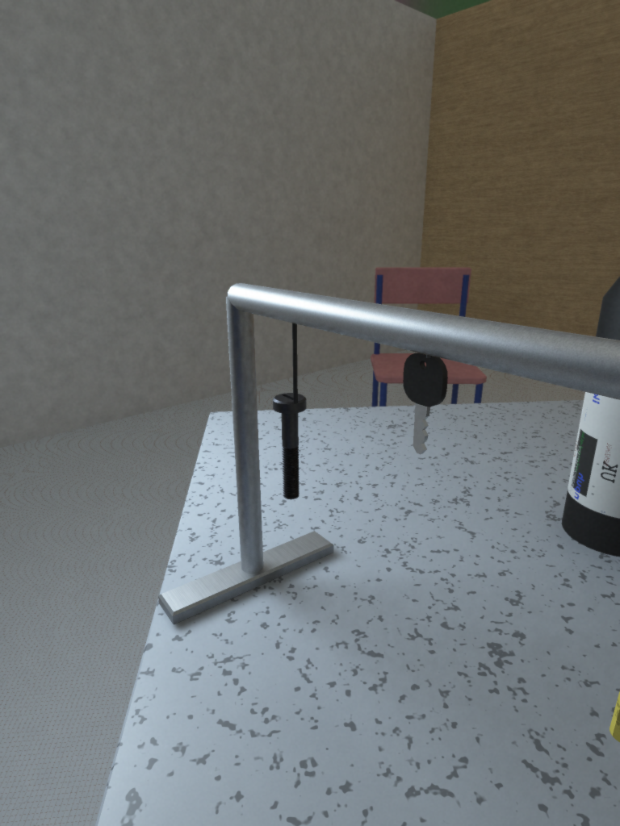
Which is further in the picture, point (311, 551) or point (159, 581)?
point (159, 581)

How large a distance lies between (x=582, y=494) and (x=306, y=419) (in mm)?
444

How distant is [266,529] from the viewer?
1.737 feet

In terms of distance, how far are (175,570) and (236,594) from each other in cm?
7.1

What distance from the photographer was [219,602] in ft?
1.379

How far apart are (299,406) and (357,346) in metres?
3.858

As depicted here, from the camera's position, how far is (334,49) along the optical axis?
3.298 metres

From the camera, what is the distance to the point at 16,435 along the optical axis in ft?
8.449

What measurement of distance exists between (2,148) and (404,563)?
8.613 feet

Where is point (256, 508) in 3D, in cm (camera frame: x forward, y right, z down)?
(42.4, -4.4, 7.9)

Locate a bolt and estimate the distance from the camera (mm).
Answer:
[290,440], 355 mm

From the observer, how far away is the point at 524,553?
0.488 metres

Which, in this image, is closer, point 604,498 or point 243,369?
point 243,369

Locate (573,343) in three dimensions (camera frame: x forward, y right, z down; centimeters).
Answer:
(17.9, 9.2, -2.4)

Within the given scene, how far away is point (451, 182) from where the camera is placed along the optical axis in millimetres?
4055

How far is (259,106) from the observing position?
9.970ft

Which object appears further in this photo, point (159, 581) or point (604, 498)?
point (159, 581)

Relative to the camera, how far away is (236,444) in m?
0.406
